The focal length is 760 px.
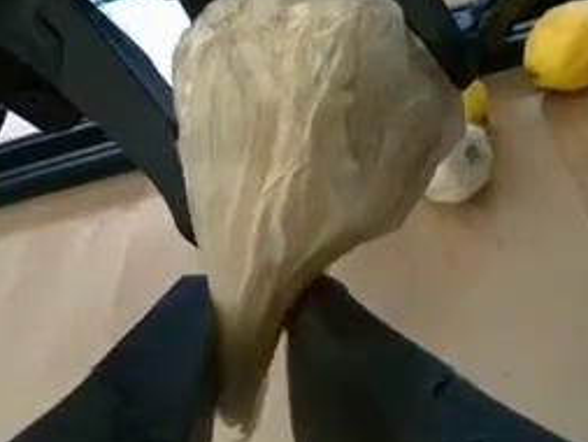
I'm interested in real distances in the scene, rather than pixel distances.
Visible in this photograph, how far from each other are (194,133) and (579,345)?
30.3 cm

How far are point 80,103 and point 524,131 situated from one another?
39.4 centimetres

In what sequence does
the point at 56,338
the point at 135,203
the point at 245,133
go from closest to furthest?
the point at 245,133 < the point at 56,338 < the point at 135,203

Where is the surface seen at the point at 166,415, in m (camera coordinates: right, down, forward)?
(-0.011, 0.016, 0.064)

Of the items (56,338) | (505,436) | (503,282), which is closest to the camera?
(505,436)

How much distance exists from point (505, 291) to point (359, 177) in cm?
31.5

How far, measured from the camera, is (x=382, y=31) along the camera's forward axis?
0.309 feet

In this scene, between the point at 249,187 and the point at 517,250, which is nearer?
the point at 249,187

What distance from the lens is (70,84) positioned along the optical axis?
0.13 meters

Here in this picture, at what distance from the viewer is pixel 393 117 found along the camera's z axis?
3.78 inches

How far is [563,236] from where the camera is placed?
0.41 m

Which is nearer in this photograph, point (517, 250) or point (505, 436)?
point (505, 436)

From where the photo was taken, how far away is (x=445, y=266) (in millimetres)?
417

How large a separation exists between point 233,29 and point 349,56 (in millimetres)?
15

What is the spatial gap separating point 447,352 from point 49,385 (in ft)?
0.76

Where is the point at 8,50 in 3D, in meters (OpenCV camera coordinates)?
(-0.052, -0.031, 0.130)

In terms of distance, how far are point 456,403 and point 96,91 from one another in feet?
0.27

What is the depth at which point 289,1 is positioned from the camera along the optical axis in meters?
0.10

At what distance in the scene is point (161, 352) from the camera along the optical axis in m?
0.08

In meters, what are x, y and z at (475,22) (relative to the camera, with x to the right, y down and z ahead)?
(0.118, -0.133, 0.514)

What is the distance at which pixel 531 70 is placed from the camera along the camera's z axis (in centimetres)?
48.5

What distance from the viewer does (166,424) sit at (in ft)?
0.21

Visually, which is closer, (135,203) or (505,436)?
(505,436)
